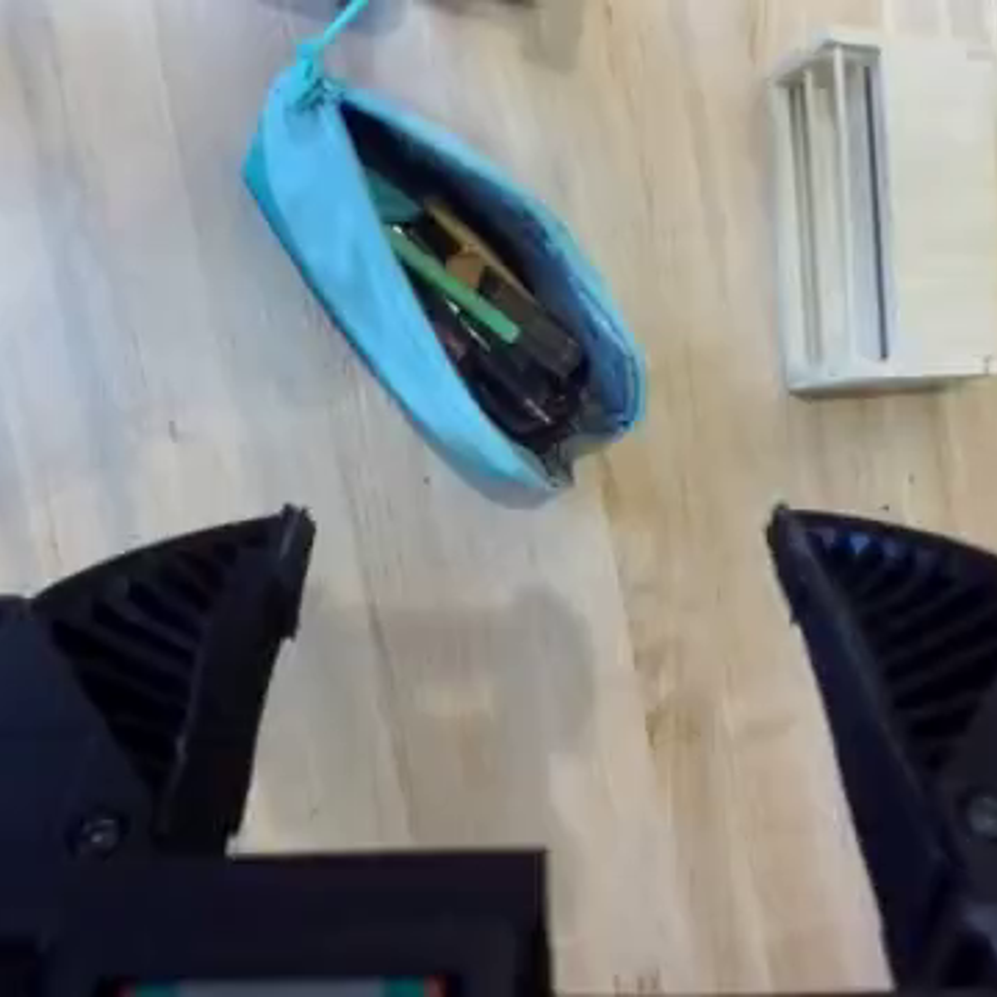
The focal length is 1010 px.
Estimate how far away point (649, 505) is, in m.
0.564
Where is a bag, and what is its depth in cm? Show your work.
Pixel: (306, 164)
Edge pixels: (285, 71), (588, 449)
Size in pixels = sqrt((588 - 285)^2 + (449 - 71)^2) = 484 px
Real size ≈ 22.6 cm
Distance = focal length * real size / size in pixels = 1010 * 22.6 / 484 = 47.2 cm
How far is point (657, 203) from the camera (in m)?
0.569
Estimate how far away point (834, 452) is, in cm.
59.5
